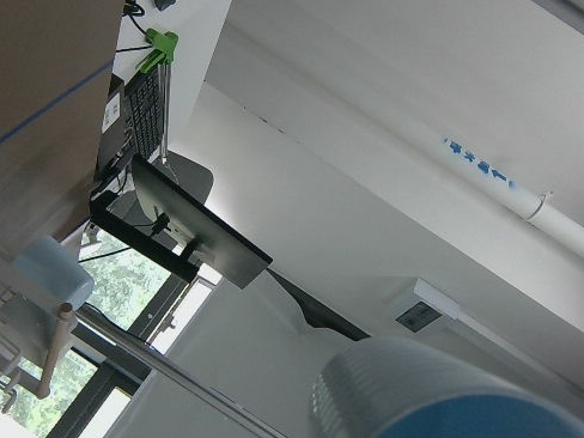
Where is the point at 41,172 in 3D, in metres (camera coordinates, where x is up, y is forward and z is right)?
(0.064, 0.763, -0.349)

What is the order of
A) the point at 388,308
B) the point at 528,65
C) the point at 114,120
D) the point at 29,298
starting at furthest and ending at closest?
the point at 388,308, the point at 528,65, the point at 114,120, the point at 29,298

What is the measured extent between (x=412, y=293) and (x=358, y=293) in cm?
38.3

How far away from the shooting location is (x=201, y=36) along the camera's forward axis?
137.5cm

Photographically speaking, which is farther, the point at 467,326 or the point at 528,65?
the point at 467,326

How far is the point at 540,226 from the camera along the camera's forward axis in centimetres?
254.5

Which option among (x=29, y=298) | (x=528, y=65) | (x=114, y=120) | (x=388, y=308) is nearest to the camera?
(x=29, y=298)

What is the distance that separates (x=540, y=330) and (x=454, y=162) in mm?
847

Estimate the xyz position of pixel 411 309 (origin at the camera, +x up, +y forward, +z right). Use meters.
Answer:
(-0.429, 2.687, 0.566)

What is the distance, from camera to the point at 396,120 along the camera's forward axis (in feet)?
8.210

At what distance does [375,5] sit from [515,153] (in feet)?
3.300

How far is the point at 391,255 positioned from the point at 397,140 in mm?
537

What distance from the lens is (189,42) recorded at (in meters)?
1.324

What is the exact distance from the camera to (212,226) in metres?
1.020

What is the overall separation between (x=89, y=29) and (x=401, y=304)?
229.3 cm

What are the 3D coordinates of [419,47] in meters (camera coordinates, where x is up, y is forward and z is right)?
(0.810, 2.611, 0.601)

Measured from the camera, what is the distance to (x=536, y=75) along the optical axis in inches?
97.18

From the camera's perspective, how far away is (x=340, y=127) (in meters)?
2.532

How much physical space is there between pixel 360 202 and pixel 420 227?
0.278m

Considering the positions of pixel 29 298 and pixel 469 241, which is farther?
pixel 469 241

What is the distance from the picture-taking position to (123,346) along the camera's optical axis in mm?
1324

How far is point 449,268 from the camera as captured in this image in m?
2.515
